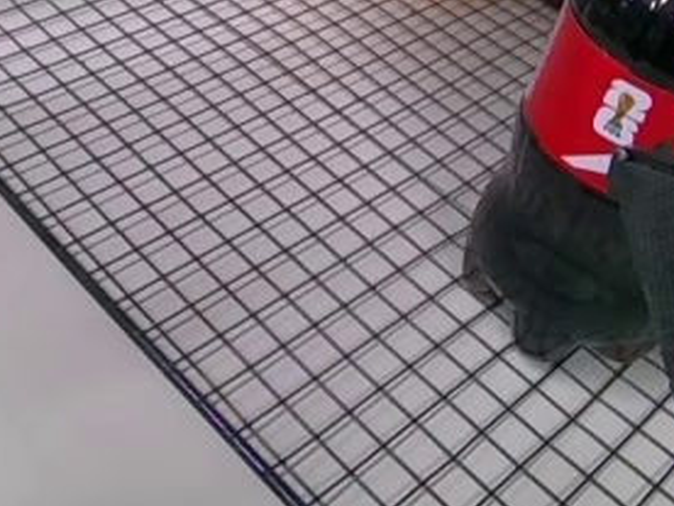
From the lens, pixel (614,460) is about 27 centimeters away.
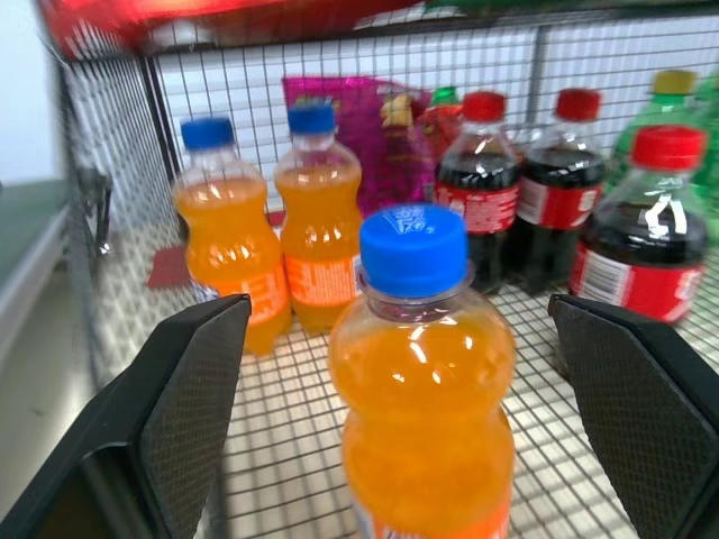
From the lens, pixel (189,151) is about 26 centimeters away.
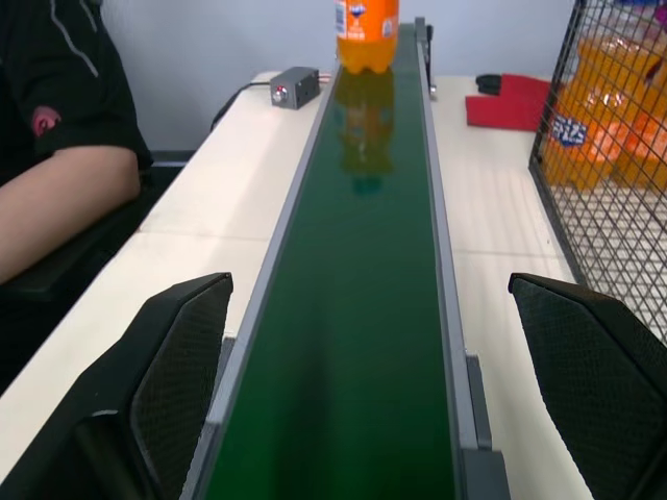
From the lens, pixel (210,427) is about 14 centimeters away.
